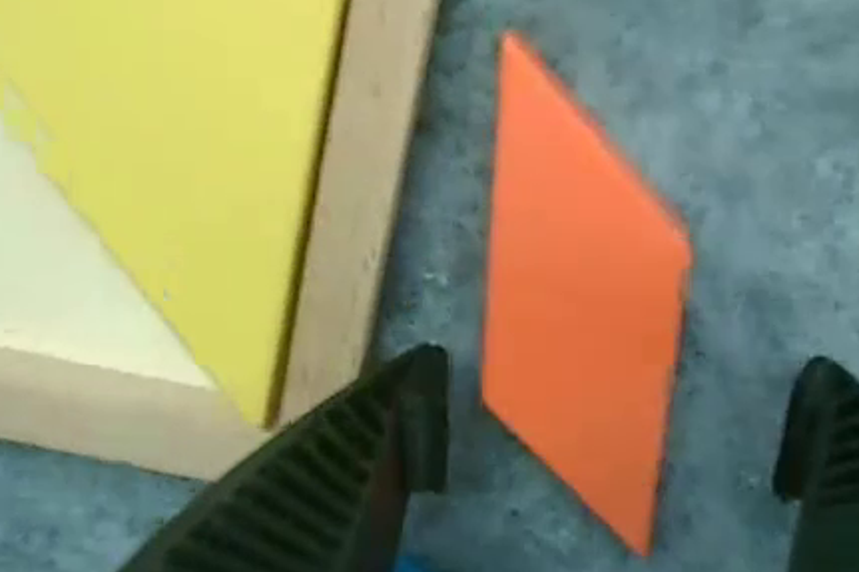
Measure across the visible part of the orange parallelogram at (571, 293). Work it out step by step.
Actual span ≈ 2.5 cm
Endpoints: (487, 288), (686, 300)
Apparent span = √((686 - 487)² + (300 - 288)²) = 199 px
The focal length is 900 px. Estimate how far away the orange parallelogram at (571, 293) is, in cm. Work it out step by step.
Depth = focal length × actual span / apparent span = 900 × 2.5 / 199 = 11.3 cm
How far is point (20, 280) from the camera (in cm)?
12.0
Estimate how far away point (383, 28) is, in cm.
10.3
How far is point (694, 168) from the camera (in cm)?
11.5
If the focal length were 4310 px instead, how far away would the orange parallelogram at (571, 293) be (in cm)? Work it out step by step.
Depth = focal length × actual span / apparent span = 4310 × 2.5 / 199 = 54.1 cm
